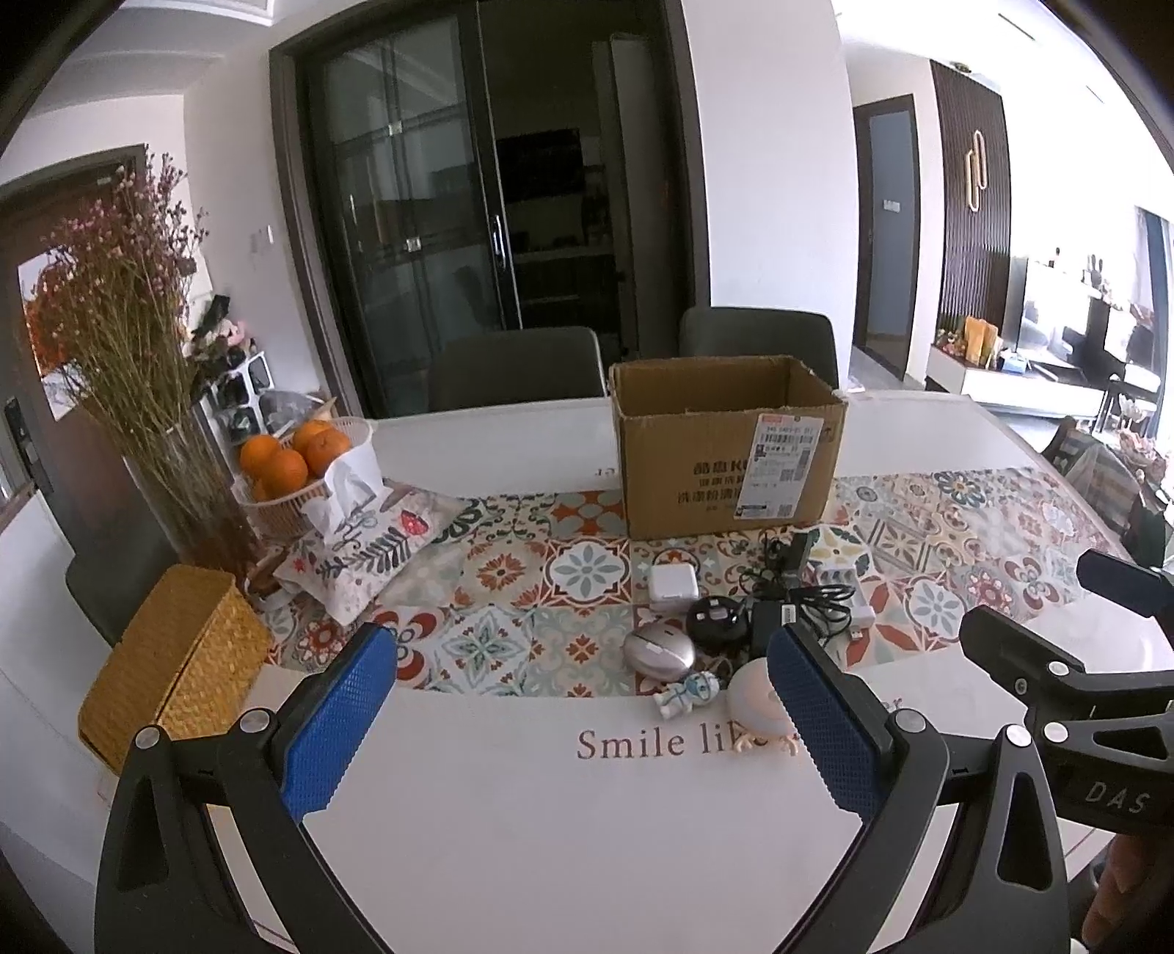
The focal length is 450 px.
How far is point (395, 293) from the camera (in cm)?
160.1
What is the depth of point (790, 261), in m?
1.350
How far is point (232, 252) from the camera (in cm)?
130.8
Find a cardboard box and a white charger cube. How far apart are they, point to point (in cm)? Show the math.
Cardboard box: at (690, 419), depth ~ 40.3 cm
White charger cube: at (674, 591), depth ~ 39.8 cm
Difference across the image ~ 15.8 cm
Depth difference = 40.3 - 39.8 = 0.5 cm
Distance = sqrt(difference across the image**2 + depth difference**2) = sqrt(15.8**2 + 0.5**2) = 15.8 cm
